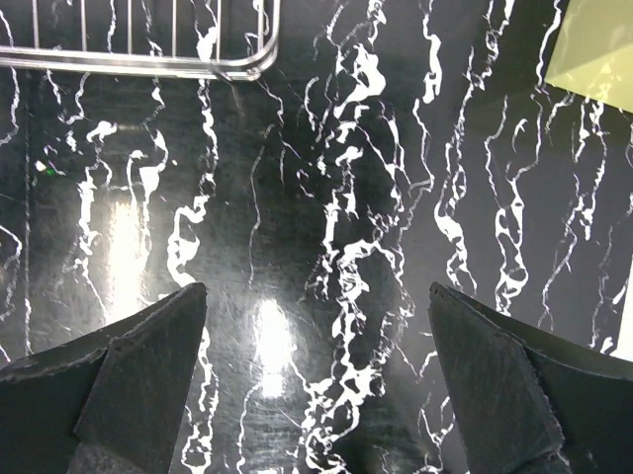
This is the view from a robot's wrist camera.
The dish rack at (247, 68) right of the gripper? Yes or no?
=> no
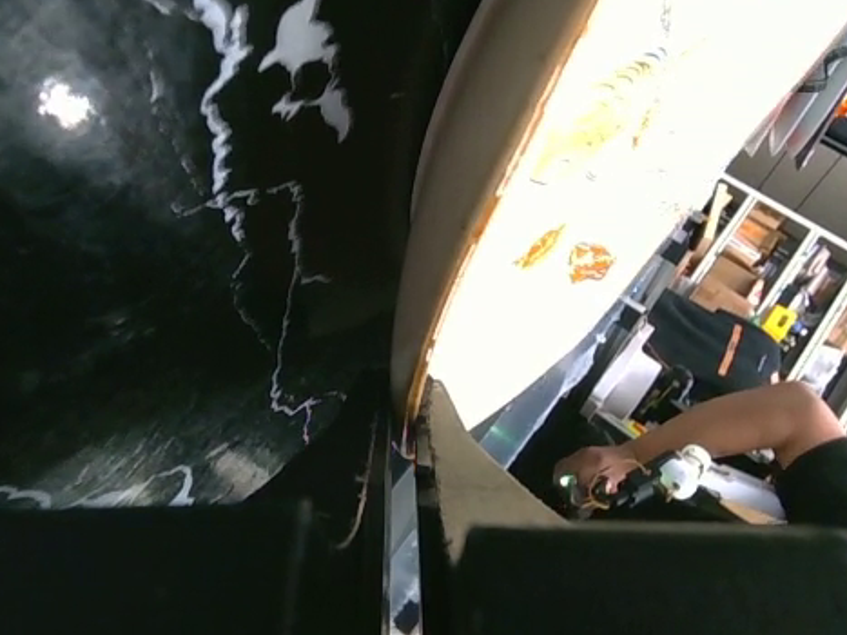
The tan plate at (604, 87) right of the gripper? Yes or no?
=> yes
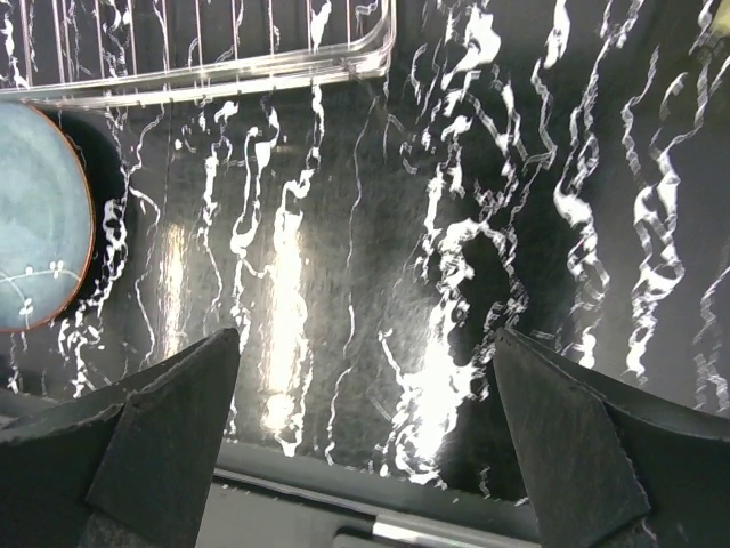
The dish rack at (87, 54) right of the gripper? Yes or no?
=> no
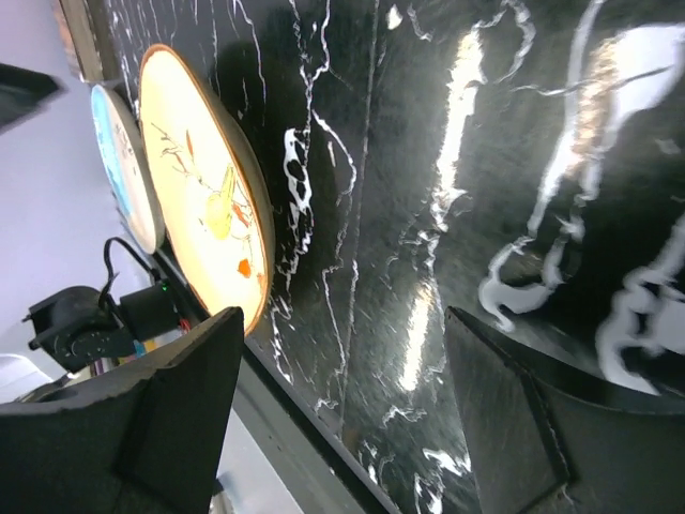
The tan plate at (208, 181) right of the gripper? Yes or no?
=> no
